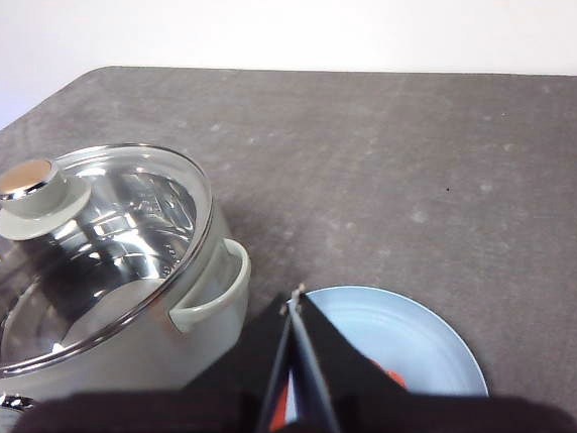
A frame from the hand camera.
Farther one, the blue plate near (415, 329) or the lidded steamer near (91, 280)? The lidded steamer.
Farther one, point (215, 384) or point (476, 81)? Point (476, 81).
Farther one, point (260, 264) or point (218, 10)? Point (218, 10).
Farther one, point (160, 339) or point (96, 71)? Point (96, 71).
What distance separates point (268, 113) from the camera? Give it in cm. Round it. About 72 centimetres.
dist the blue plate near (415, 329) to the lidded steamer near (91, 280)? Give it in cm. Round it. About 32 centimetres.
